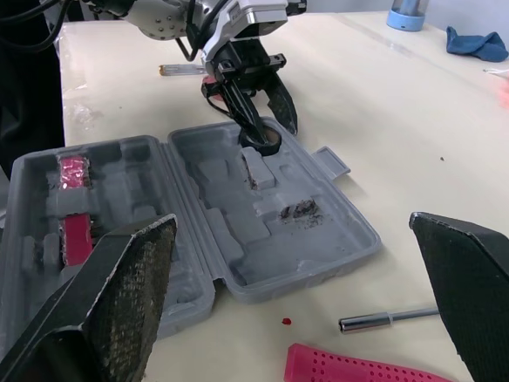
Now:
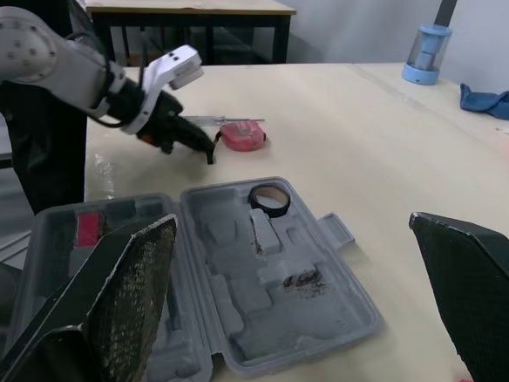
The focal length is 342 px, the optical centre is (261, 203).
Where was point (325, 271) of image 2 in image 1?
[322, 203]
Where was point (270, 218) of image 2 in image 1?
[262, 156]
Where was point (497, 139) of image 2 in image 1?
[484, 80]
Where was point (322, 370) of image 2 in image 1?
[325, 291]
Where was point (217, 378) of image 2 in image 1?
[220, 303]
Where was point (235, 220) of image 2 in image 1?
[227, 159]
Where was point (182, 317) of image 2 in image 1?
[179, 249]
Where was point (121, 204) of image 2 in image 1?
[105, 147]
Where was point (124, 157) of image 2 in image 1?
[104, 106]
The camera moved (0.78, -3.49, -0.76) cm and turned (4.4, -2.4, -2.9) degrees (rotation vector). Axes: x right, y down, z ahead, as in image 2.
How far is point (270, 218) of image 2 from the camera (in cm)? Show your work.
Match in image 1: (262, 156)
Lens distortion: small
Without the rotation = (262, 156) rotated by (-4.4, 2.4, 2.9) degrees = (278, 183)
Parallax in y = 183 - 218 = -35 px
Pixels from centre = 183 - 203 = -20 px
Depth = (focal length * move down - pixels from centre * move ahead) / parallax = (342 * (-3.49) - (-20) * (-0.76)) / (-35) = (-1193.58 - 15.2) / (-35) = -1208.78 / (-35) = 34.5 cm
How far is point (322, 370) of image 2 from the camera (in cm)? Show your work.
Match in image 1: (325, 291)
Lens distortion: small
Without the rotation = (325, 291) rotated by (-4.4, 2.4, 2.9) degrees = (336, 324)
Parallax in y = 324 - 370 = -46 px
Pixels from centre = 324 - 203 = 121 px
Depth = (focal length * move down - pixels from centre * move ahead) / parallax = (342 * (-3.49) - 121 * (-0.76)) / (-46) = (-1193.58 - (-91.96)) / (-46) = -1101.62 / (-46) = 23.9 cm
